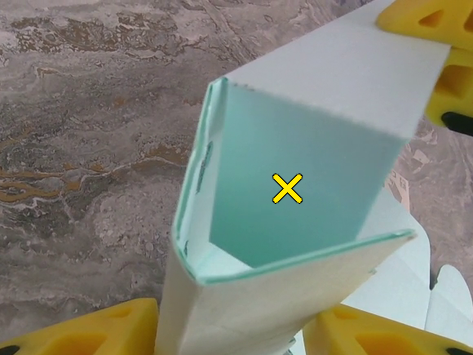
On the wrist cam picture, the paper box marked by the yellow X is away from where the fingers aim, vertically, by 4.3 centimetres up.
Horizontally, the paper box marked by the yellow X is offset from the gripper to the right.
